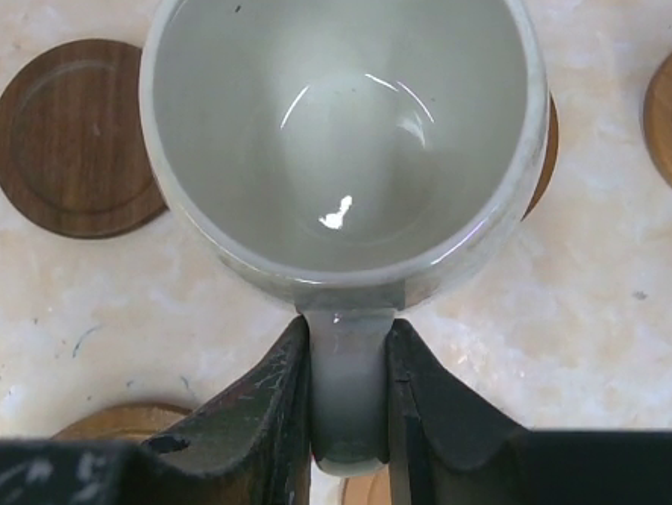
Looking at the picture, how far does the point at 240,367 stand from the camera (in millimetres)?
260

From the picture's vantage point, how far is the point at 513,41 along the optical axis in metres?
0.12

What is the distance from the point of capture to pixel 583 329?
25.9 cm

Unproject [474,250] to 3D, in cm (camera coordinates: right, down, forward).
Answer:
(2.8, 0.0, 11.8)

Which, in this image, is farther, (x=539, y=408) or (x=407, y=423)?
(x=539, y=408)

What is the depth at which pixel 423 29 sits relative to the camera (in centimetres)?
13.8

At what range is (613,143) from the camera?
0.27 m

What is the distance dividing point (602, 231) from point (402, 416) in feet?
0.67

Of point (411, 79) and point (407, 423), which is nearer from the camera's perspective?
point (407, 423)

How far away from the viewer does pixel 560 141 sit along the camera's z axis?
0.878 feet

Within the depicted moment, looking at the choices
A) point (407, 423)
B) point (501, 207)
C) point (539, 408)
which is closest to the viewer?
point (407, 423)

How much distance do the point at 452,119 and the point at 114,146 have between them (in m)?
0.17

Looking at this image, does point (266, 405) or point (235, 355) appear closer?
point (266, 405)

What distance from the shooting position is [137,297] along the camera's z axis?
0.26 metres

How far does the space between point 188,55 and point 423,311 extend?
166 millimetres

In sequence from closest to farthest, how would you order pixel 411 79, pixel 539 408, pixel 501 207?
1. pixel 501 207
2. pixel 411 79
3. pixel 539 408

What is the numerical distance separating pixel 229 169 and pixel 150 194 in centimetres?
13.5

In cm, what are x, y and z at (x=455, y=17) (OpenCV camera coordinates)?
(2.6, -5.2, 12.9)

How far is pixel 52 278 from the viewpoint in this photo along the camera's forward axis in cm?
26.5

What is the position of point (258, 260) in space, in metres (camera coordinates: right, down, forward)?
(-0.015, 0.001, 0.116)

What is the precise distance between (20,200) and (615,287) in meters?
0.27

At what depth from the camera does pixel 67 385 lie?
0.26 metres

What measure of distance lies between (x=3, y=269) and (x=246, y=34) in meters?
0.19
